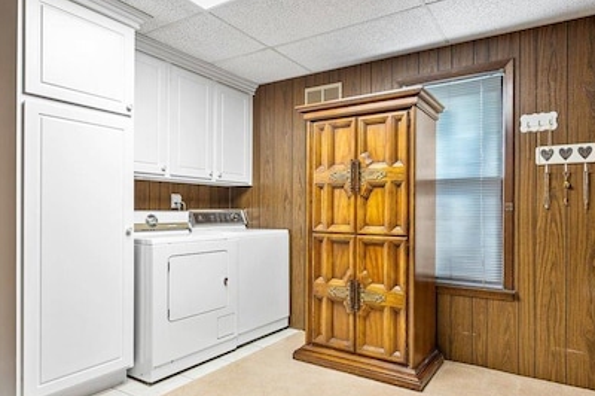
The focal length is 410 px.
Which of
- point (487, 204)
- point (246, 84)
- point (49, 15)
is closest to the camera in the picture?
point (49, 15)

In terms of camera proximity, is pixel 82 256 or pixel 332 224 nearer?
pixel 82 256

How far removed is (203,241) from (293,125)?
1503mm

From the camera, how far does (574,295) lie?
8.31 feet

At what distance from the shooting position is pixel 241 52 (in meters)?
3.45

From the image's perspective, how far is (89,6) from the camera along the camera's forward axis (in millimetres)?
2614

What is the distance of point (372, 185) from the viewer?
2861 millimetres

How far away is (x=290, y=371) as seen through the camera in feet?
9.45

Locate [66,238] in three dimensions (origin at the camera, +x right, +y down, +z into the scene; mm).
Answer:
(-1287, 237, 2470)

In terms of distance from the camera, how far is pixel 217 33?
310 centimetres

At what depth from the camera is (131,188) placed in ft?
9.26

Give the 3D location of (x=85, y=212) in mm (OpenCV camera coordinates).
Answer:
(-1222, 90, 2558)

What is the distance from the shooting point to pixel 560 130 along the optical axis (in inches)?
103

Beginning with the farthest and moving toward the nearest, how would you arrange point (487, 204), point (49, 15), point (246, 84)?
point (246, 84)
point (487, 204)
point (49, 15)

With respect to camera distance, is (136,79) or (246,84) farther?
(246,84)

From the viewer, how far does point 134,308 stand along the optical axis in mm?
2876

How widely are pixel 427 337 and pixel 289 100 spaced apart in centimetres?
250

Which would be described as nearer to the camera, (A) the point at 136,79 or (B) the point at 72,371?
(B) the point at 72,371

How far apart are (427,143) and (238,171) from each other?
1.90 meters

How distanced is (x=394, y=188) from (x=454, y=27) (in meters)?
1.20

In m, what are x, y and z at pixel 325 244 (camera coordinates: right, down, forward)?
(0.22, 0.35, 3.07)

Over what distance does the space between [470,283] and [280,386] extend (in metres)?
1.55

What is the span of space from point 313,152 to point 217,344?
1.65m
